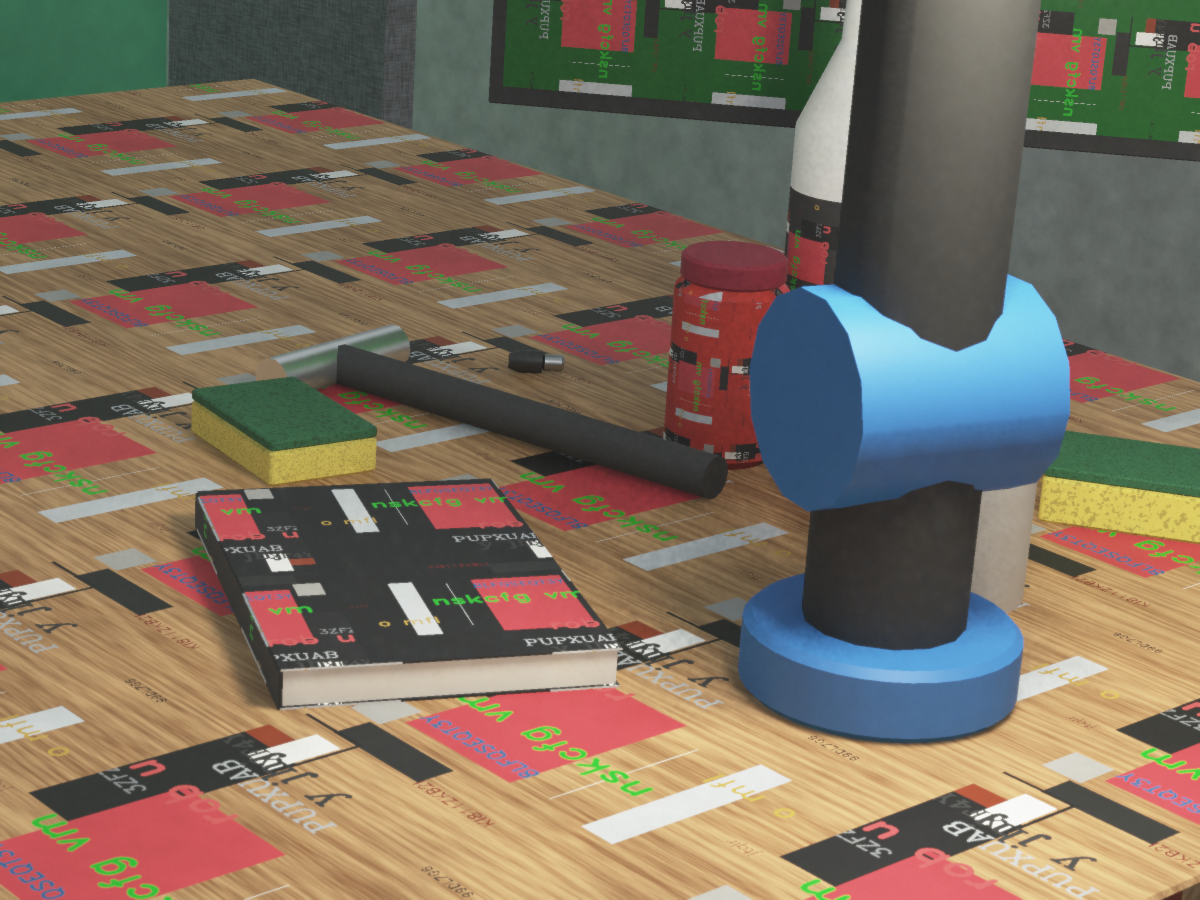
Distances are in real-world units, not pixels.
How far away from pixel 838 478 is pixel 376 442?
0.399 meters

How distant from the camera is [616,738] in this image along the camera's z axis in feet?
3.850

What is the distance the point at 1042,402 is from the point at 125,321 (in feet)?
2.484

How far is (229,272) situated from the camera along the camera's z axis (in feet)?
6.112

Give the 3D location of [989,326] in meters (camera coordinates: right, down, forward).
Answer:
(0.170, -0.054, 1.163)

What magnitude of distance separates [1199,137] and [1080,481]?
1.133 feet

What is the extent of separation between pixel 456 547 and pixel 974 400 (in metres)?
0.299

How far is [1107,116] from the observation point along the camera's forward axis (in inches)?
67.17

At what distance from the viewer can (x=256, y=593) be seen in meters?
1.255

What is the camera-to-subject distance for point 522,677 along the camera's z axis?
121.2 centimetres

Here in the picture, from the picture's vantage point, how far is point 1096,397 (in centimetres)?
170.8

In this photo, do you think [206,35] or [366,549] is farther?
[206,35]

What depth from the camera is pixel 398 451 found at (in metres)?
1.522

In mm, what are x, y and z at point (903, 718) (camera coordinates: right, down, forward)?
(134, 119, 1179)

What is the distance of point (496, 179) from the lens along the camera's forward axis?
2.185 meters

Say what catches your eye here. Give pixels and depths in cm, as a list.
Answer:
- jar [719, 345]: 149.8 cm
- sponge [284, 430]: 146.2 cm

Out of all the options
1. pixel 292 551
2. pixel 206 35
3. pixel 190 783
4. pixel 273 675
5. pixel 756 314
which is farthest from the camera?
pixel 206 35
